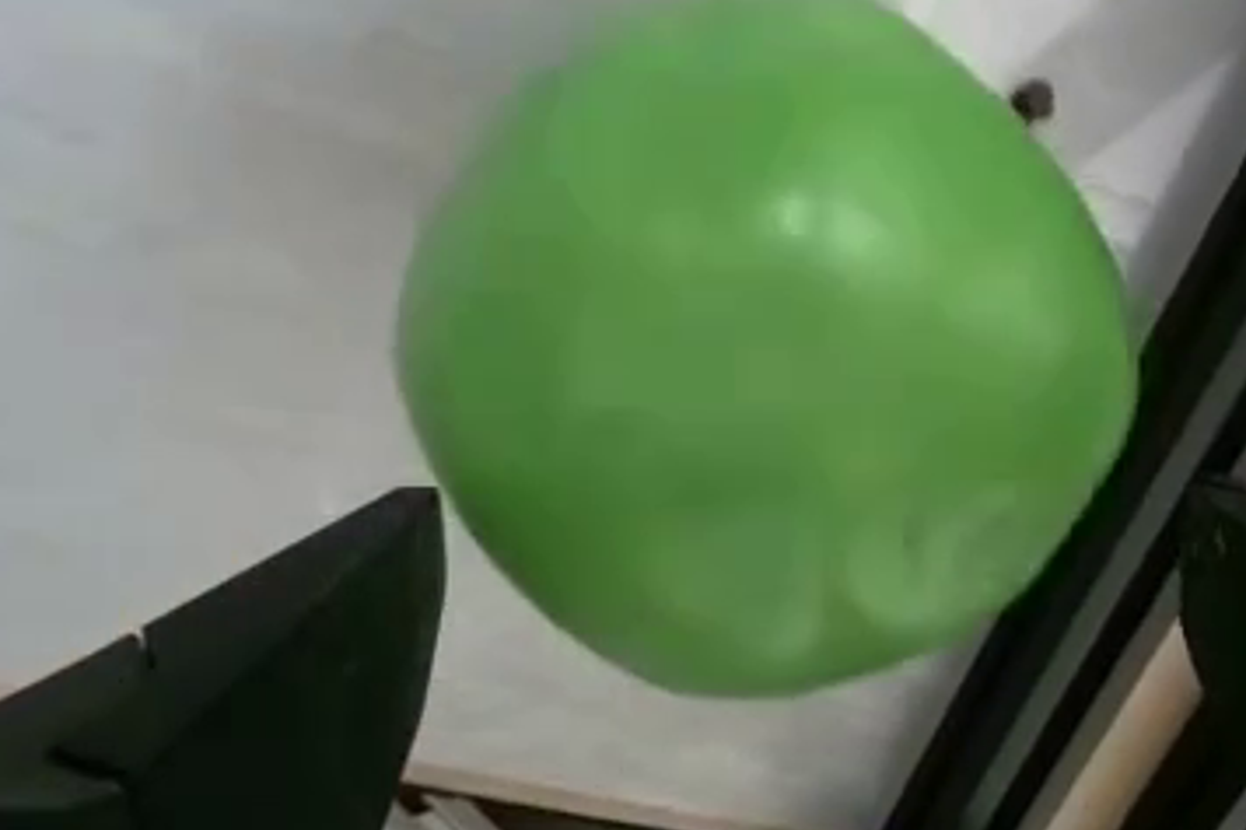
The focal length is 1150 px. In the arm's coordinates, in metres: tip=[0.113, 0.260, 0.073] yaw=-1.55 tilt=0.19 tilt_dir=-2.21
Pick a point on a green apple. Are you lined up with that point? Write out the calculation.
Green apple: at (764, 334)
Where the gripper would land: (838, 545)
Gap right in the picture ~ -0.007 m
Gap up in the picture ~ 0.020 m
Picture right, in the arm's axes = (cos(yaw), sin(yaw)) = (cos(-1.55), sin(-1.55)) = (0.021, -1.000)
Picture up, in the arm's axes = (-sin(yaw), cos(yaw)) = (1.000, 0.021)
Move = gap right * picture right + gap up * picture up = -0.007 * (0.021, -1.000) + 0.020 * (1.000, 0.021) = (0.020, 0.007) m
New position = tip + move = (0.113, 0.260) + (0.020, 0.007) = (0.133, 0.267) m
Distance to move = sqrt(0.020**2 + 0.007**2) = 0.021 m
Lined up (within 0.02 m)? 0.021 >= 0.02, so no
